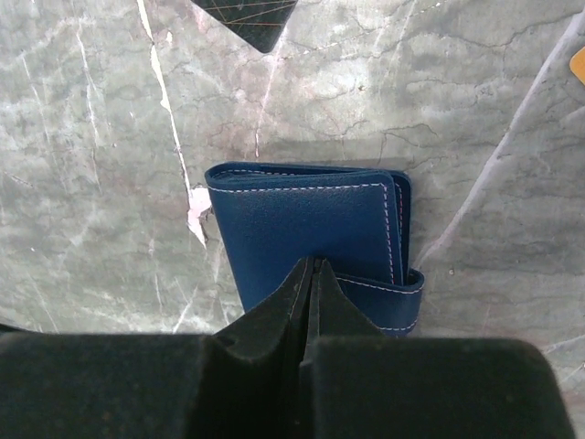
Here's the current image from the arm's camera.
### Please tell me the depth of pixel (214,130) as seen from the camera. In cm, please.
15.6 cm

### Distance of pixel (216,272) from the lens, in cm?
19.9 cm

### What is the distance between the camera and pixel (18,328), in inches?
12.4 in

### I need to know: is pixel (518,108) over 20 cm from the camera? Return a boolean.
false

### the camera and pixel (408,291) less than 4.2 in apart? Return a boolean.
false

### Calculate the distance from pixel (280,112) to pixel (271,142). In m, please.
0.013 m

